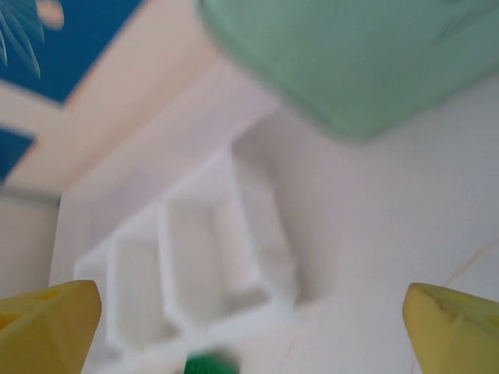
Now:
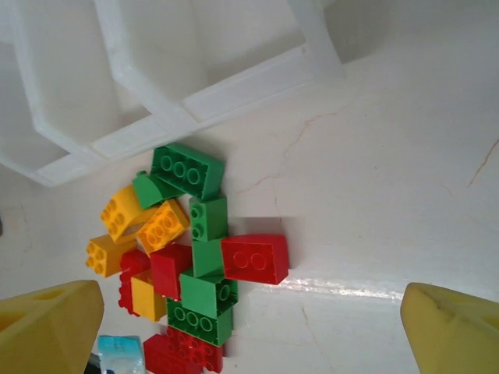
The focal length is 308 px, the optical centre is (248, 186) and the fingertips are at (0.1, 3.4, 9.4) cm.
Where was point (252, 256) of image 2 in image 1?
out of view
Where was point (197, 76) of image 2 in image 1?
[216, 304]
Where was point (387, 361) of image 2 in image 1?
out of view
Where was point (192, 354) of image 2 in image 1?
out of view
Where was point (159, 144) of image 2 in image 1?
[190, 355]
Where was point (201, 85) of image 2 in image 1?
[218, 311]
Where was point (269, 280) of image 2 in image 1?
out of view
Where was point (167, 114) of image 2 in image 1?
[196, 337]
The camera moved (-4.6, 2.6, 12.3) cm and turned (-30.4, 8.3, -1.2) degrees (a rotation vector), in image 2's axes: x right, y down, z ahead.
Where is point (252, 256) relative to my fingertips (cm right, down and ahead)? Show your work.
Match in image 1: out of view, so can't triangulate
Depth ≈ 22.8 cm
Right of the camera = (x − centre x) × depth / focal length = (252 − 248) × 22.8 / 308 = 0.3 cm
Down from the camera = (y − centre y) × depth / focal length = (256 − 186) × 22.8 / 308 = 5.2 cm
Offset = (right, down, depth) − fingertips = (0.3, 5.2, 22.8) − (0.1, 3.4, 9.4) = (0.2, 1.8, 13.4) cm
Would the fingertips close on that exact spot? no
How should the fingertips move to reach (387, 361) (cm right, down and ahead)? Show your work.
Match in image 1: out of view, so can't triangulate
Depth ≈ 20.7 cm
Right of the camera ≈ 9.5 cm
Down from the camera ≈ 11.9 cm
Offset = (right, down, depth) − fingertips = (9.5, 11.9, 20.7) − (0.1, 3.4, 9.4) = (9.4, 8.5, 11.3) cm
Would the fingertips close on that exact spot? no
